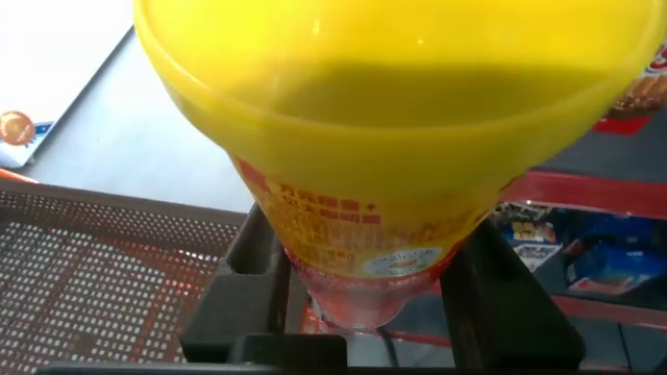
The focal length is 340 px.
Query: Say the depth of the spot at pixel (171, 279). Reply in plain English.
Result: Measured from the camera, the spot at pixel (171, 279) is 19.4 inches away.
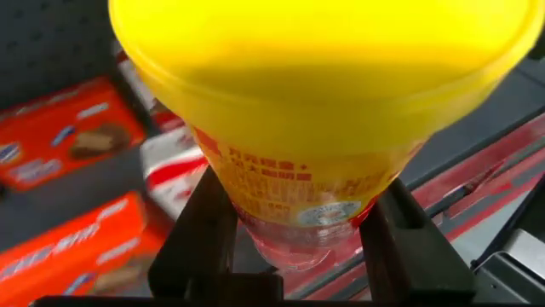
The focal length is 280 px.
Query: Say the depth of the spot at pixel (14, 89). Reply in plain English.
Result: Measured from the camera, the spot at pixel (14, 89) is 13.3 inches away.
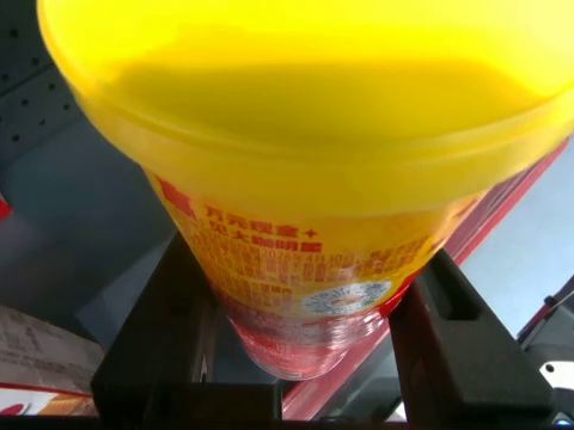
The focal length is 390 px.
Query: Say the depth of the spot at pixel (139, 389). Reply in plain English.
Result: Measured from the camera, the spot at pixel (139, 389) is 2.4 inches away.
